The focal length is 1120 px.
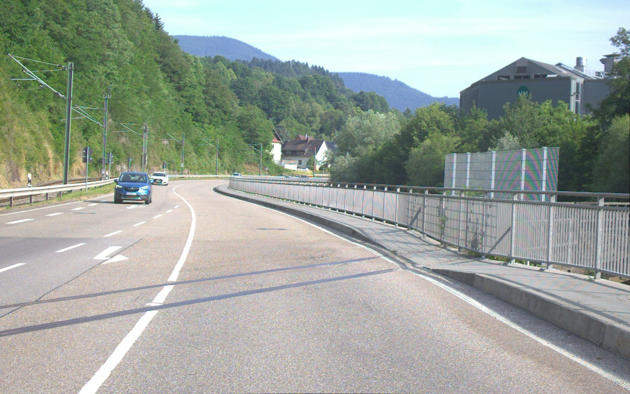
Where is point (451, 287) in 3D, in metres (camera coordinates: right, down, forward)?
(1.95, 1.32, 15.77)

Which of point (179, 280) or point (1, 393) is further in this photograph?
point (179, 280)

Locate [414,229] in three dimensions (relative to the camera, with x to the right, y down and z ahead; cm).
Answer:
(268, 96, 2949)

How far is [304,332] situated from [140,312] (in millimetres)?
2134

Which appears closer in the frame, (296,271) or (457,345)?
(457,345)

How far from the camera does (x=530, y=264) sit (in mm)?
19446

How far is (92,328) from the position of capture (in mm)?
11456

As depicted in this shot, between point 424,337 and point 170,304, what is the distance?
366 cm

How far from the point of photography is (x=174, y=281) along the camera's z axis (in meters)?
16.2

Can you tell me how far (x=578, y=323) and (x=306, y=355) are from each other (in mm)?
3047

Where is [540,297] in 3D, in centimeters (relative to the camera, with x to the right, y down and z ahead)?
(262, 119, 1290)

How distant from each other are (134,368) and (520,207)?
40.1 feet

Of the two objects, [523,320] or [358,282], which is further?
[358,282]

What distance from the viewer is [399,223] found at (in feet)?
106

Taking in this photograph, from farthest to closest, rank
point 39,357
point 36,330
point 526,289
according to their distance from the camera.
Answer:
point 526,289
point 36,330
point 39,357

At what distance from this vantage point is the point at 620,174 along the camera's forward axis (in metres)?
71.2

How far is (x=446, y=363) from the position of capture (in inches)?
375

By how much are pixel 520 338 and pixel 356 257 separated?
33.1 ft

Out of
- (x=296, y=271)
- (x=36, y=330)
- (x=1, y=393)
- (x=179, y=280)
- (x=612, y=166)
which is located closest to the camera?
(x=1, y=393)

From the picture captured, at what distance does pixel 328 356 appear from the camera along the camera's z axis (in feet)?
32.2

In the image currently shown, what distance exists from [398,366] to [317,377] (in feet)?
2.62

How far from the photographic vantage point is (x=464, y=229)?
81.8ft

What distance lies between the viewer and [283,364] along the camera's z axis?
9342 millimetres
